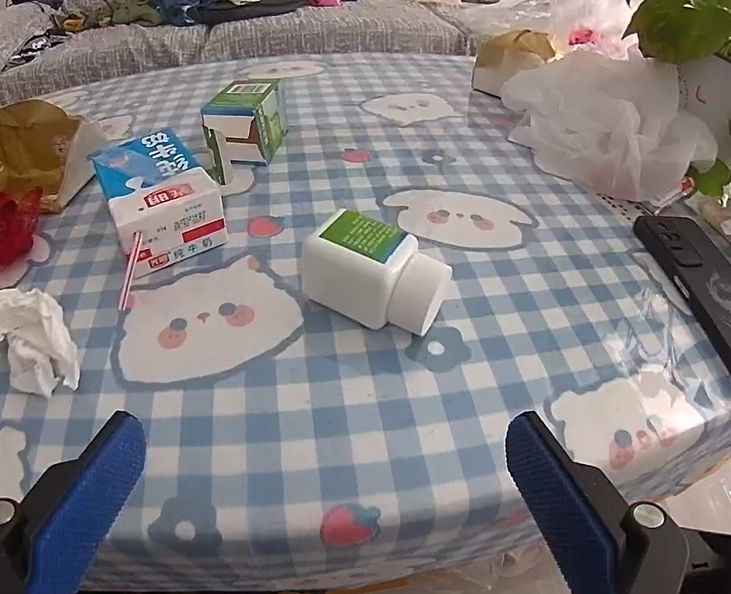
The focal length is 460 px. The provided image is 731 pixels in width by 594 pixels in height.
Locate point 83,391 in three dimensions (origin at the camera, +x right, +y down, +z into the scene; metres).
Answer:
(-0.139, 0.048, 0.192)

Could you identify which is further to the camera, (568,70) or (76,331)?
(568,70)

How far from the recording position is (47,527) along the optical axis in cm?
5.8

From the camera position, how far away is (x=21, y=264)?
0.252m

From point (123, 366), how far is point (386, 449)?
136 mm

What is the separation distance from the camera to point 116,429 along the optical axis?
9.3 centimetres

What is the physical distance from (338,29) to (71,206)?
90.9 centimetres

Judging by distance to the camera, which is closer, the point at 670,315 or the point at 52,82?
the point at 670,315

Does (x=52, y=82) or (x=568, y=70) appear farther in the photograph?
(x=52, y=82)

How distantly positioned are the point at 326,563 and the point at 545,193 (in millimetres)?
307

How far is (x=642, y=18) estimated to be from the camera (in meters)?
0.333

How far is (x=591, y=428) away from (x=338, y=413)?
0.123 m

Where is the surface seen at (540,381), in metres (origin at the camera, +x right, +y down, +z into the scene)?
(0.089, 0.042, 0.215)

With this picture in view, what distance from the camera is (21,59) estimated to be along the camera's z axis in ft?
2.902

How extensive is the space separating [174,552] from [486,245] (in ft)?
0.817

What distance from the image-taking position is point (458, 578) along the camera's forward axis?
14.28 inches

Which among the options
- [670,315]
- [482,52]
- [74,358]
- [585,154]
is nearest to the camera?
[74,358]

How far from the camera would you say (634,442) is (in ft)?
0.626

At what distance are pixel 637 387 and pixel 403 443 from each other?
5.32 inches

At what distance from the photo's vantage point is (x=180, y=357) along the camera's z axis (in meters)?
0.213

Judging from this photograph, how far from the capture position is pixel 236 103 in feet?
1.058

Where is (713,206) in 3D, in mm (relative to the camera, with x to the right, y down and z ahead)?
(337, -85, 338)

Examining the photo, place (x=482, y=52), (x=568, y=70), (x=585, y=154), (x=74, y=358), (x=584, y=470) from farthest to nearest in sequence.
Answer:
(x=482, y=52)
(x=568, y=70)
(x=585, y=154)
(x=74, y=358)
(x=584, y=470)
